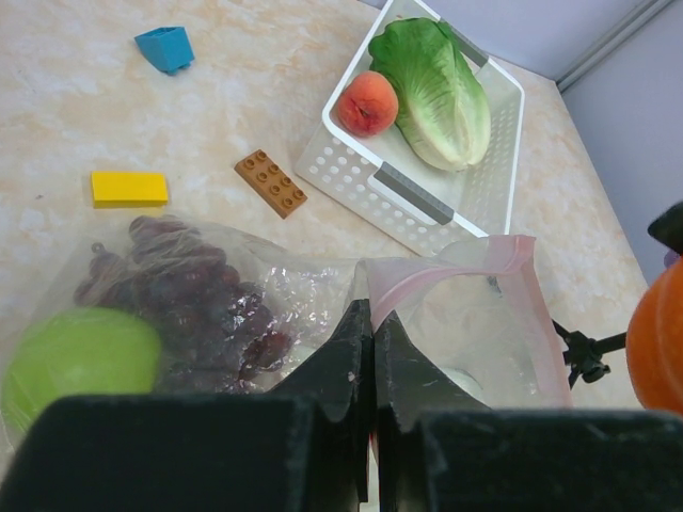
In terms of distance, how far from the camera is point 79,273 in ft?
1.047

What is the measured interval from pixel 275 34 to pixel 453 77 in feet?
0.679

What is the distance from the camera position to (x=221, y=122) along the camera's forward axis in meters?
0.437

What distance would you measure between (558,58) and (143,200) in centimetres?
82.6

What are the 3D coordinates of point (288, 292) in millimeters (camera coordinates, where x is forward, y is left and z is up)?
(357, 40, -28)

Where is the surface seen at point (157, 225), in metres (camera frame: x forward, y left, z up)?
(0.342, 0.132, 0.022)

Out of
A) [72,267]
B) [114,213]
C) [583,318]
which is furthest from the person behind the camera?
[583,318]

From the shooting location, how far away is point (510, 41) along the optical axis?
0.799 m

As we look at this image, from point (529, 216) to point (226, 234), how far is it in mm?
433

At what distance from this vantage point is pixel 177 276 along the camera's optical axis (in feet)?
0.973

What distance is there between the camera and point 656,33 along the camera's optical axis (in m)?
0.757

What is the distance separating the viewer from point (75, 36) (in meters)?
0.401

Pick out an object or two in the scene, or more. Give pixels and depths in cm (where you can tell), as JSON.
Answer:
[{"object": "white basket", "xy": [413, 198], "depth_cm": 40.1}, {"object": "pinkish zipper", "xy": [450, 266]}, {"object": "green fruit", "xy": [77, 362]}]

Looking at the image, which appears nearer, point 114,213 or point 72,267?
point 72,267

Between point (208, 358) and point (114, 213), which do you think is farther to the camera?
point (114, 213)

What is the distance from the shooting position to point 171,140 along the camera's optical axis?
40.2 centimetres

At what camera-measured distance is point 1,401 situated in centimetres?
26.8

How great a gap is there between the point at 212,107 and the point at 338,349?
391mm
